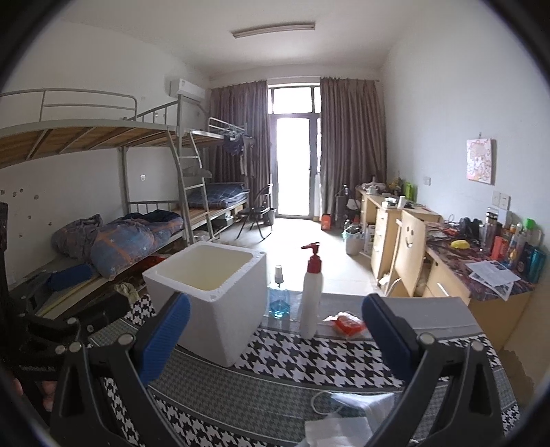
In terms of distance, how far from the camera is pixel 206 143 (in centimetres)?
282.9

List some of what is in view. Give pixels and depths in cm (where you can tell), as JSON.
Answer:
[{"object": "clear bottle", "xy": [278, 297]}, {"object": "black-and-white houndstooth cloth", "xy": [309, 357], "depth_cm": 33.7}, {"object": "orange packet", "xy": [348, 323], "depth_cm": 38.7}, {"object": "white pump bottle", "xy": [310, 292], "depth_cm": 35.5}]

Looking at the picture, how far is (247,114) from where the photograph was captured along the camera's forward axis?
3416mm

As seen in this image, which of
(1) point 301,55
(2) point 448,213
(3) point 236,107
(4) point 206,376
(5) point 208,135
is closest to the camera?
(4) point 206,376

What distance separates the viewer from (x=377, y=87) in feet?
9.033

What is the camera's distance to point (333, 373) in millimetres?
296

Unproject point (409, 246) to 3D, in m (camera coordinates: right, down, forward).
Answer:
(0.754, 0.068, 1.017)

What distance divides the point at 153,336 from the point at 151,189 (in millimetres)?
3127

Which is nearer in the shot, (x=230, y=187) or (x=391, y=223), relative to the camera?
(x=391, y=223)

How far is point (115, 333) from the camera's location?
1.111 feet

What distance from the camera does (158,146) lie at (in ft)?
8.331

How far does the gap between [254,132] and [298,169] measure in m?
1.072

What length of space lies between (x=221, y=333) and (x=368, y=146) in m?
3.756

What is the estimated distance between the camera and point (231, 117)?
3493 millimetres

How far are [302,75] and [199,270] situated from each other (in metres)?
3.934

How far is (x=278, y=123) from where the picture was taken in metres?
3.543

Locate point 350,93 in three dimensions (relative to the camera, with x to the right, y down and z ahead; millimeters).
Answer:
(1306, -2474, 2918)

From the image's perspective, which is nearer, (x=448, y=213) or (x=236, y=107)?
(x=448, y=213)
